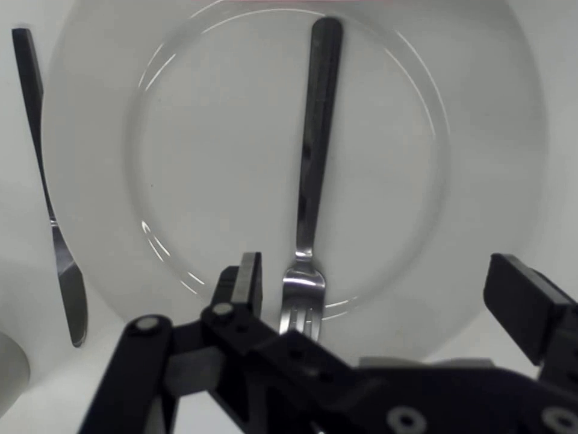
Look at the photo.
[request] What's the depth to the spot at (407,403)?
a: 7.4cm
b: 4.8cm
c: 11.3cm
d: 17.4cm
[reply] a: 7.4cm
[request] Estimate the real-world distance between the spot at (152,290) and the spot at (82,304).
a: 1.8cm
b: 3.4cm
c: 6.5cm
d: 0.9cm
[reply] c: 6.5cm
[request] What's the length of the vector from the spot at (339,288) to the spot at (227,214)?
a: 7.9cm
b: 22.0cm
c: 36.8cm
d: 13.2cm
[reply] a: 7.9cm
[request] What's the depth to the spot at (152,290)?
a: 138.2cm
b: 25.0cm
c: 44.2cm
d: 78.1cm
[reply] b: 25.0cm
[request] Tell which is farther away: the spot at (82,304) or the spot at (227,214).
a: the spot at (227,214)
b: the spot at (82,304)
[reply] b: the spot at (82,304)
